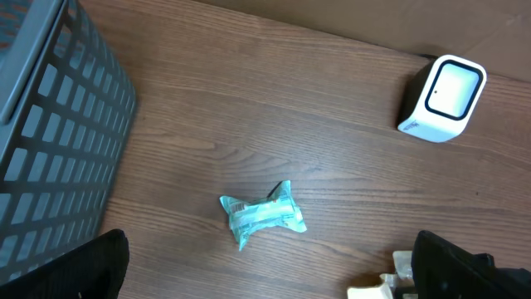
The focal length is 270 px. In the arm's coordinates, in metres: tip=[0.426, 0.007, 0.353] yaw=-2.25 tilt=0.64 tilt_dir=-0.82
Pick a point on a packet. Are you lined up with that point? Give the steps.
Packet: pixel (261, 213)
Where the gripper would land if lowered straight down: (243, 209)
Gap right in the image ≈ 0.026 m
Gap up in the image ≈ -0.006 m
Image right, in the arm's axes = (cos(yaw), sin(yaw)) = (cos(-2.25), sin(-2.25)) = (-0.628, -0.778)
Image up, in the arm's axes = (-sin(yaw), cos(yaw)) = (0.778, -0.628)
Move = gap right * image right + gap up * image up = 0.026 * (-0.628, -0.778) + (-0.006) * (0.778, -0.628) = (-0.021, -0.016) m
New position = tip + move = (0.426, 0.007) + (-0.021, -0.016) = (0.405, -0.009) m
Length of the move = sqrt((-0.021)^2 + (-0.016)^2) = 0.026 m
Lined up (within 0.02 m)? 0.026 >= 0.02, so no
